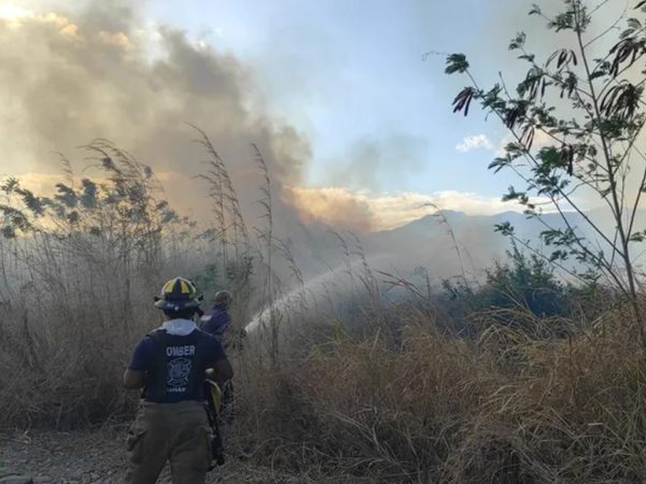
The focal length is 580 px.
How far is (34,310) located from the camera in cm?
712

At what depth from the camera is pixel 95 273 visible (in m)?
7.20

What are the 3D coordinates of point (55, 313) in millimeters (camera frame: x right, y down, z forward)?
(-3101, 833, 6934)

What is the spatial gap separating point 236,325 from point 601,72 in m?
4.37

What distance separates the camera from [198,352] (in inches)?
156

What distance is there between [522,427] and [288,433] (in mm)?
2167

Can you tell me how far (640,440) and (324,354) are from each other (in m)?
2.86

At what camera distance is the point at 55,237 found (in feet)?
25.5

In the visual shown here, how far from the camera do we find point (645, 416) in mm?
3592

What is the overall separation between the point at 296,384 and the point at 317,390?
0.28 meters

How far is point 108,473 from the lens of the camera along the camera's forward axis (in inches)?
203

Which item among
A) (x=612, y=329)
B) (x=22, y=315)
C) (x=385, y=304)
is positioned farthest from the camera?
(x=22, y=315)

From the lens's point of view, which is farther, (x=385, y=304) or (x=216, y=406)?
(x=385, y=304)

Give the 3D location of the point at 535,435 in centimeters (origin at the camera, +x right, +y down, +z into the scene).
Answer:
(144, 131, 382)

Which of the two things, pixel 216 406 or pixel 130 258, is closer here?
pixel 216 406

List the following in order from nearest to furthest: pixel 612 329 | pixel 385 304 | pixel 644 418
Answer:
pixel 644 418 < pixel 612 329 < pixel 385 304

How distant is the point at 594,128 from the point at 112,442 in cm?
515

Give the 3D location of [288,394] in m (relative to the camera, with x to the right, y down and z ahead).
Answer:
(-0.31, 1.39, 5.29)

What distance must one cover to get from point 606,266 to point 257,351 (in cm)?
339

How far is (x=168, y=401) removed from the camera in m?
3.85

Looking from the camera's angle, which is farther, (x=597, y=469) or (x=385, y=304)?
(x=385, y=304)

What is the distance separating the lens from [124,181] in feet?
24.8

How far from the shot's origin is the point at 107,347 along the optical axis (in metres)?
6.39
